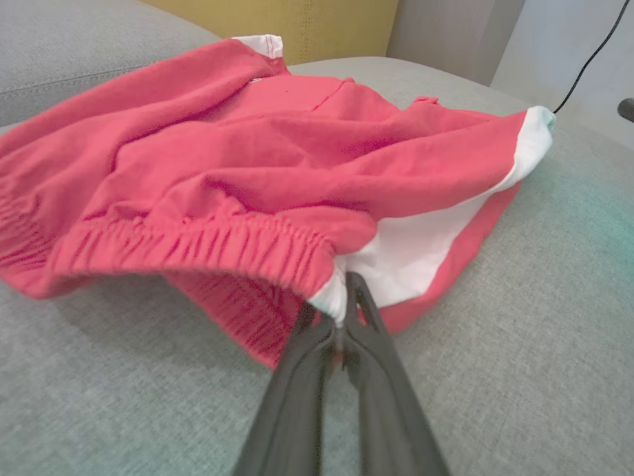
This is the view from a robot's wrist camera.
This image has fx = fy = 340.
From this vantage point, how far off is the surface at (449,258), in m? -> Its depth is about 0.153 m.
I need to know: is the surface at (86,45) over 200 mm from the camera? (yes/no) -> Yes.
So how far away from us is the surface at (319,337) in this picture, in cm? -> Roughly 7.7 cm from the viewpoint.
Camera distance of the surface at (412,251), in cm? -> It's roughly 14.9 cm from the lens.
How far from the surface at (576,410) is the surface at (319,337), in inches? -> 4.6 in
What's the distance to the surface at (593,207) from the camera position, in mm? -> It's roughly 243 mm from the lens.
